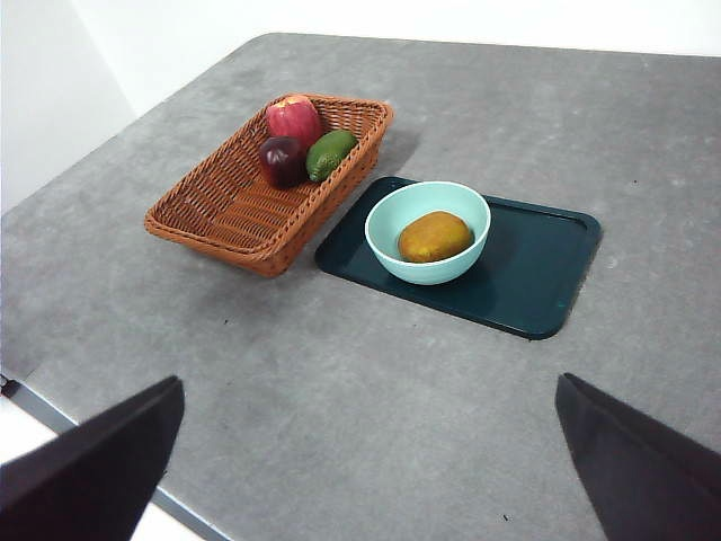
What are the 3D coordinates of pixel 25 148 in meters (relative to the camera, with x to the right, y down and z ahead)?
(-0.914, -0.321, 1.353)

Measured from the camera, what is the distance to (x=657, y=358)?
0.41 meters

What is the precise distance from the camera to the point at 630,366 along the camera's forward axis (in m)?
0.41

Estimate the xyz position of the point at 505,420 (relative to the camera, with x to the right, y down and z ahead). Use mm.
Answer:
(105, 118, 396)

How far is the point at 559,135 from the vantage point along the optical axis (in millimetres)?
630

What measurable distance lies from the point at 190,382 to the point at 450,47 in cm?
67.2

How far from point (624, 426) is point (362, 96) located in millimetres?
766

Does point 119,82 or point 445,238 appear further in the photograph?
point 119,82

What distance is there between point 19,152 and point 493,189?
1.33 meters

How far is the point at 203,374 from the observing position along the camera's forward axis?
1.588 feet

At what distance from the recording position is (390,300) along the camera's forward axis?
505mm

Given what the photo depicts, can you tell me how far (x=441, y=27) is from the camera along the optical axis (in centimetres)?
85.8

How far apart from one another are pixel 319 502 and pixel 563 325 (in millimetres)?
250

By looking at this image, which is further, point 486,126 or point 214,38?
point 214,38

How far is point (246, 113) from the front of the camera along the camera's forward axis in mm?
834

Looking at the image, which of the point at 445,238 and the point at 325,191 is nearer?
the point at 445,238

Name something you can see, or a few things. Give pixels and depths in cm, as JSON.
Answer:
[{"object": "dark tray", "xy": [541, 271], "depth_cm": 48.7}, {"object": "golden oval fruit", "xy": [434, 237], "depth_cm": 48.7}, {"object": "bowl", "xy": [389, 242], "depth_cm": 51.3}, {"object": "counter", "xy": [338, 372], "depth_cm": 45.6}]

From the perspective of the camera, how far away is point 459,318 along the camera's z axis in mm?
473
